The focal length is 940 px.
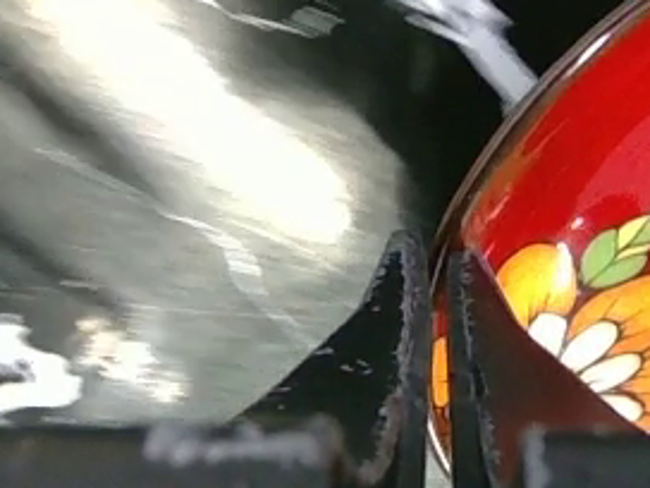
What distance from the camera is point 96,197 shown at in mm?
165

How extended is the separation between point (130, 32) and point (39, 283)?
53mm

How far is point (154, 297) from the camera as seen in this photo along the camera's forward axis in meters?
0.179

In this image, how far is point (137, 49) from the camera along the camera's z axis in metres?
0.148

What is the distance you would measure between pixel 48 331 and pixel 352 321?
0.297 ft

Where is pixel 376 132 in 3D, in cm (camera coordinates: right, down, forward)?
(0.9, -1.9, 15.9)

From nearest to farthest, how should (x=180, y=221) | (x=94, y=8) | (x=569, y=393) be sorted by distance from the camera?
(x=569, y=393), (x=94, y=8), (x=180, y=221)

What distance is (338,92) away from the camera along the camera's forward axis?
154 millimetres

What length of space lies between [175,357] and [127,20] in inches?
2.76

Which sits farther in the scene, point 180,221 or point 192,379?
point 192,379

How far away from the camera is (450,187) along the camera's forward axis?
0.547 ft

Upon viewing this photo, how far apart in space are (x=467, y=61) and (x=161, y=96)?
5.0cm

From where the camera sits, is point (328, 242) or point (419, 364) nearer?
point (419, 364)

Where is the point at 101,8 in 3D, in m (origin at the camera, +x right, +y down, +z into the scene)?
(-0.034, -0.036, 0.144)

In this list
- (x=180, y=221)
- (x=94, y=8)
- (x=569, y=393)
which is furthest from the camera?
(x=180, y=221)

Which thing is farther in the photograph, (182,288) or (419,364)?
(182,288)

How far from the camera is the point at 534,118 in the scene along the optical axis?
0.139 metres

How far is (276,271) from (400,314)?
0.223 ft

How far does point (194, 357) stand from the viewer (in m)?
0.188

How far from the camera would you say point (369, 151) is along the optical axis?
6.36 inches

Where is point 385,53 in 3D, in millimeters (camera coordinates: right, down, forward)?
(10, -31, 150)

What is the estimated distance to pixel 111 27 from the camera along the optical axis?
146 millimetres

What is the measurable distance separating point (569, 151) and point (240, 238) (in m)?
0.061
